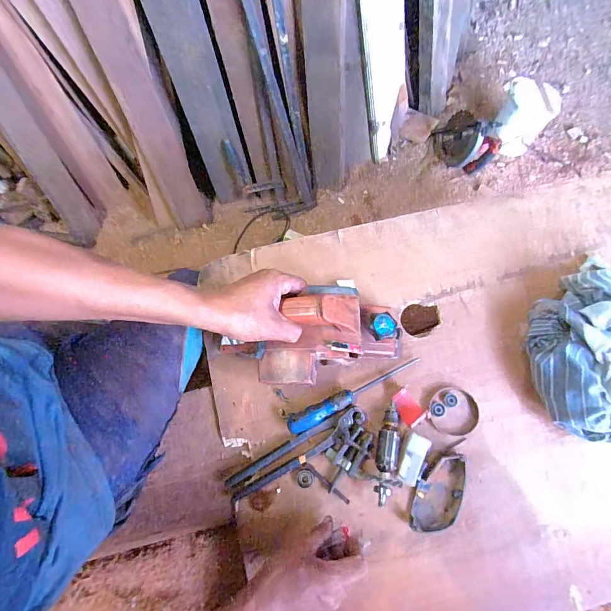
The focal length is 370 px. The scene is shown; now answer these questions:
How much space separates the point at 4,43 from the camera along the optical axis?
1.05 metres

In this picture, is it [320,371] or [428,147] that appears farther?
[428,147]

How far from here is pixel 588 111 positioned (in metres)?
1.59

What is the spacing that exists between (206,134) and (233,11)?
0.38m

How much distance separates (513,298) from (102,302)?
61.0cm

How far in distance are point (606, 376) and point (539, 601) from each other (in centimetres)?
33.0

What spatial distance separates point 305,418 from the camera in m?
0.54

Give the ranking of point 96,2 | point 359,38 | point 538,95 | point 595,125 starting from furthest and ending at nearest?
point 595,125 → point 538,95 → point 359,38 → point 96,2

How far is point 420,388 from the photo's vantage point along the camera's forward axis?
57.2 cm

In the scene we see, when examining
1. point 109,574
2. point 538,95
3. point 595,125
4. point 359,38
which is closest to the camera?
point 109,574

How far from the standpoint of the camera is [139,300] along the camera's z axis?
1.214 ft

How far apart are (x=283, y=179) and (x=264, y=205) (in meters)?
0.13

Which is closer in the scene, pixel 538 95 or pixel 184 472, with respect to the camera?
pixel 184 472

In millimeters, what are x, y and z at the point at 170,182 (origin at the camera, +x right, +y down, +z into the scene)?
(-525, -476, 1429)

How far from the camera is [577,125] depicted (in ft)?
5.08

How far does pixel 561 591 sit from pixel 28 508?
2.241ft

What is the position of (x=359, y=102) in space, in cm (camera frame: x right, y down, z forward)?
(19.6, -73.8, 133.9)

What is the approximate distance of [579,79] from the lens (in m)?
1.65

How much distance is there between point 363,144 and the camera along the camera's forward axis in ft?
4.74

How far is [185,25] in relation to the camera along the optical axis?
1057 mm

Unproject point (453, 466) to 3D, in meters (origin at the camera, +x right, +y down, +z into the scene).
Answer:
(0.220, 0.239, 0.545)

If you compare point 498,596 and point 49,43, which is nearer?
point 498,596

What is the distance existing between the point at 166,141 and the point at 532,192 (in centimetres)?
121.6
